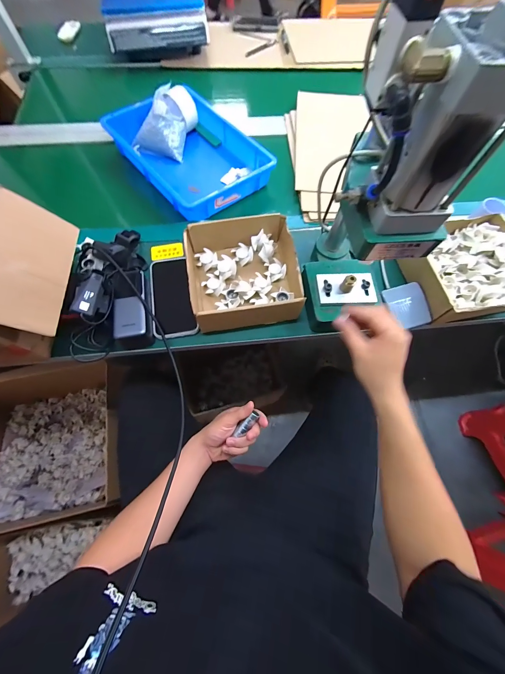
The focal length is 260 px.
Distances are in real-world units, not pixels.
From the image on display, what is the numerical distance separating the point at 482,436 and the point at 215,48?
169.6 cm

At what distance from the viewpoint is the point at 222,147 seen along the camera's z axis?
66.3cm

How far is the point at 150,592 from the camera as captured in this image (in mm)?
340

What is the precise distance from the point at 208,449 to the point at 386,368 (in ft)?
1.067

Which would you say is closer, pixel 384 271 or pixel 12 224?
pixel 12 224

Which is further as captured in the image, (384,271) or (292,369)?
(292,369)

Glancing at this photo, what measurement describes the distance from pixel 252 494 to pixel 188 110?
2.813ft

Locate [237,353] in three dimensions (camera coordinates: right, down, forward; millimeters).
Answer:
(-69, 74, 1183)

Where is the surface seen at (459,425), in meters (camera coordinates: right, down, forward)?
(0.875, 0.372, 1.105)

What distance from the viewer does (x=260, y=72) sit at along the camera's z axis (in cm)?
86.6

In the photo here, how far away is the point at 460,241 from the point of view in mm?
517

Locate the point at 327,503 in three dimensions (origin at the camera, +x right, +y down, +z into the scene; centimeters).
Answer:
(12.2, 27.1, 42.6)

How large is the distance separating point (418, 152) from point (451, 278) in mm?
382

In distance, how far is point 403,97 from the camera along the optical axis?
19.8 cm

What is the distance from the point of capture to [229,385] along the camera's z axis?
43.79 inches

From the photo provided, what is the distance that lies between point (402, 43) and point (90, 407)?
3.892 feet

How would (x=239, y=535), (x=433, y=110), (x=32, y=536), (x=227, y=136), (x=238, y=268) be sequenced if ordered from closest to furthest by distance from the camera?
(x=433, y=110) → (x=239, y=535) → (x=238, y=268) → (x=227, y=136) → (x=32, y=536)

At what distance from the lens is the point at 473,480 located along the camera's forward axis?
1.025 metres

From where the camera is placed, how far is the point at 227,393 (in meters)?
1.113

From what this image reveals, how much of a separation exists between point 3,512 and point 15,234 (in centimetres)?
97.9

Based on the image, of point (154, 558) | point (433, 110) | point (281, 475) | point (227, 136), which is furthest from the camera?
point (227, 136)

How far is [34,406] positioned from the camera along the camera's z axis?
1000 mm

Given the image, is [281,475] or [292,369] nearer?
[281,475]
